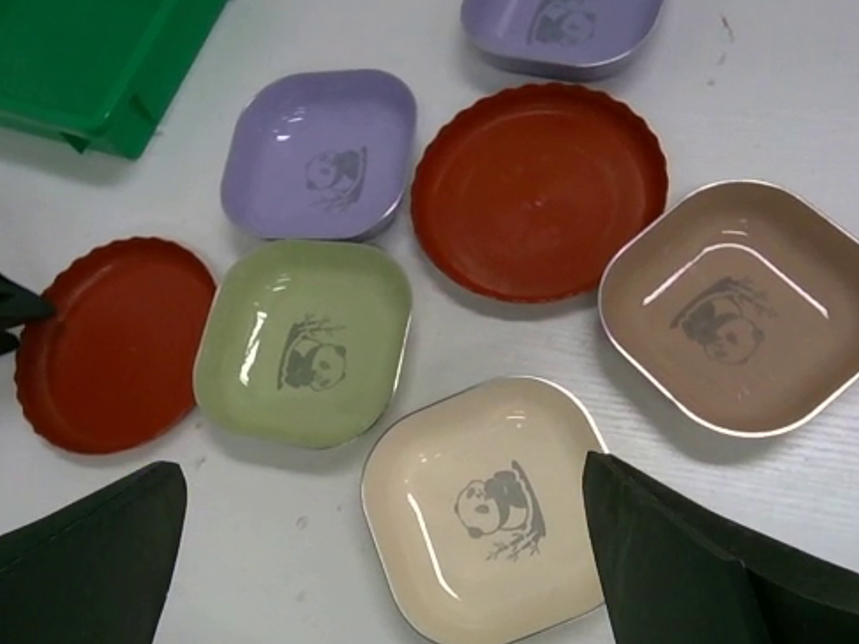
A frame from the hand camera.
The tan-pink plate near x=750, y=307 less wide than 8cm? Return JSON.

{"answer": false}

How far does the green plastic bin lie from the point of view of this shot, in centimetres? Return JSON.

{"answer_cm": 65.3}

Straight-line distance, the red plate near x=542, y=179 to the green plastic bin near x=64, y=46, in centimetres? Return JSON.

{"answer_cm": 48.2}

